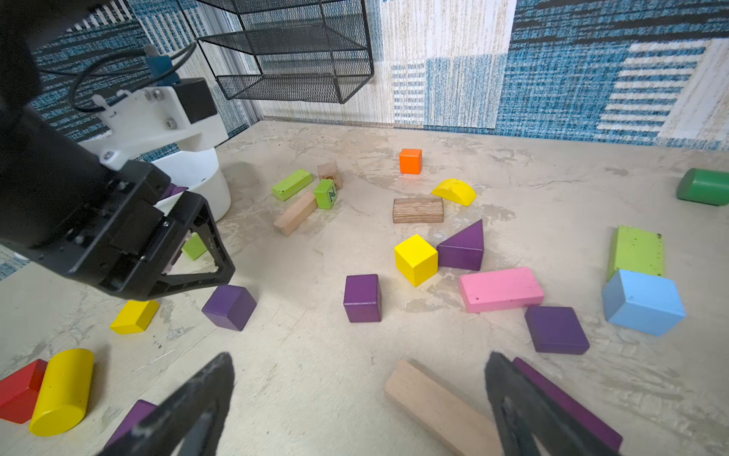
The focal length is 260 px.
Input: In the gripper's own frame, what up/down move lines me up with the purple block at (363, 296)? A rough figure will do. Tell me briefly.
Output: Go 6 centimeters down.
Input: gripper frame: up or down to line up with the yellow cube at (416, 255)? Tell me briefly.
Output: It's down in the gripper's frame.
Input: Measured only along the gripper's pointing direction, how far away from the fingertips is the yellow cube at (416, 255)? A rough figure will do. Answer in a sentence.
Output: Depth-wise, along the approach, the yellow cube at (416, 255) lies in front of the fingers by 14 centimeters.
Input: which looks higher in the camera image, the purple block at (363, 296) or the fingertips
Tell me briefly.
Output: The purple block at (363, 296) is higher in the camera image.
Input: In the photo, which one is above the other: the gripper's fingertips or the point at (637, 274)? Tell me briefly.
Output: In the photo, the point at (637, 274) is above the gripper's fingertips.
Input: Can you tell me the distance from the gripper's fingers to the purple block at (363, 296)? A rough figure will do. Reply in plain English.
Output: Straight-line range from the fingertips to the purple block at (363, 296): 13 centimeters.
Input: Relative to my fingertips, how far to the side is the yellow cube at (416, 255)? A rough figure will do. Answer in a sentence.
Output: For the fingers to line up with the yellow cube at (416, 255), the hand should shift 5 centimeters to the right.
